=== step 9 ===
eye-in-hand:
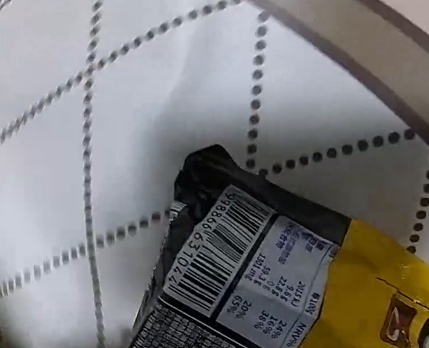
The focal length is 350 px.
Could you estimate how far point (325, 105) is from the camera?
Looks like 11.1 centimetres.
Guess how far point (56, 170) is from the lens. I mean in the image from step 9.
Looks like 16.1 centimetres.
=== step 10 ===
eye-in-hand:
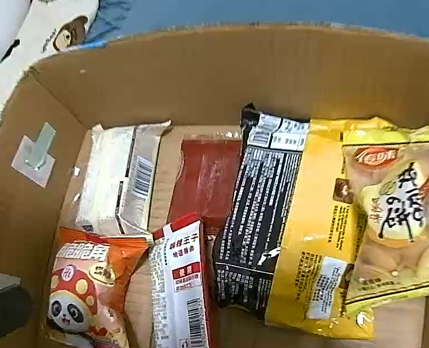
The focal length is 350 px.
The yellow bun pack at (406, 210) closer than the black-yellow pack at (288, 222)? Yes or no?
yes
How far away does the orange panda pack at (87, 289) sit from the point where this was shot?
Its depth is about 25.5 centimetres.
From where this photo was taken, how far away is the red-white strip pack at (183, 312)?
The depth is 24.7 centimetres.
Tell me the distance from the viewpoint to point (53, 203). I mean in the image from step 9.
The camera is 16.2 centimetres from point (53, 203).
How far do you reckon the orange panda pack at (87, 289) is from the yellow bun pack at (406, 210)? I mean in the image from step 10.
Estimated: 23.5 centimetres.
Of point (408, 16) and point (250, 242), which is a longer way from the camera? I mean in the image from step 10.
The more distant is point (408, 16).
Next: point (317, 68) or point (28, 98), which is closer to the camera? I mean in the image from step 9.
point (317, 68)
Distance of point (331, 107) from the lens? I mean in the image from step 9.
It's roughly 11.0 centimetres from the lens.
